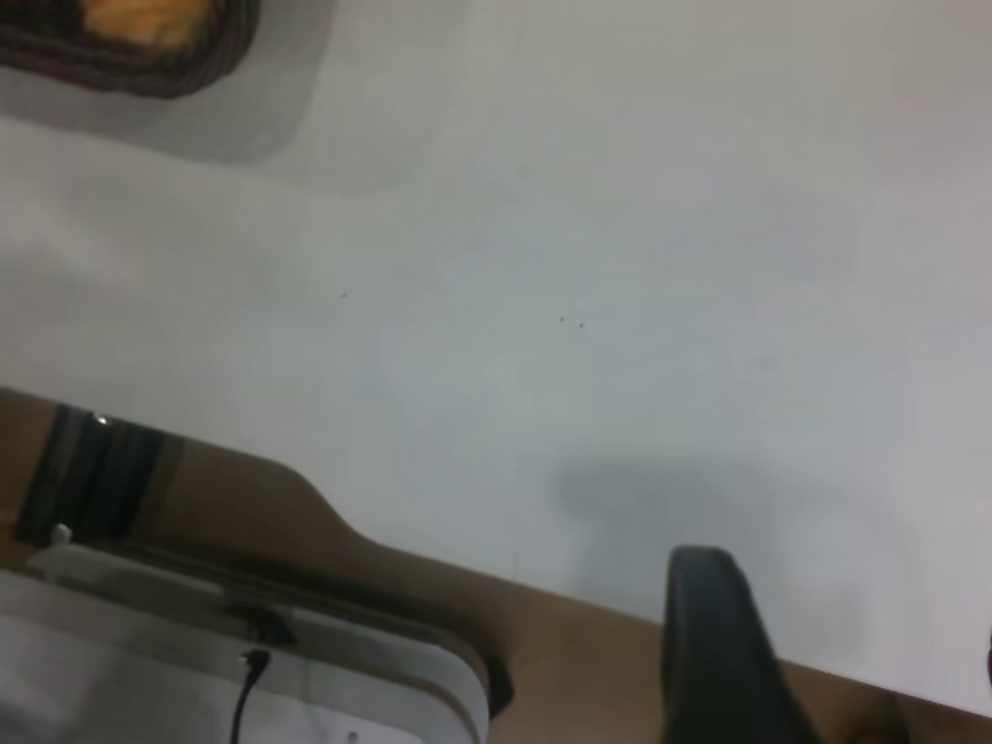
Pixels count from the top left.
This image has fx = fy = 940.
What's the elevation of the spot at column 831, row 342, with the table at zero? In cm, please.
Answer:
0.0 centimetres.
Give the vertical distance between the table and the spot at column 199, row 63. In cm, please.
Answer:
8.8 centimetres.
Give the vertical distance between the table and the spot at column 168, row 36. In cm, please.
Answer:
8.9 centimetres.
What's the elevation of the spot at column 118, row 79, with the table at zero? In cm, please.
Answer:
8.7 centimetres.
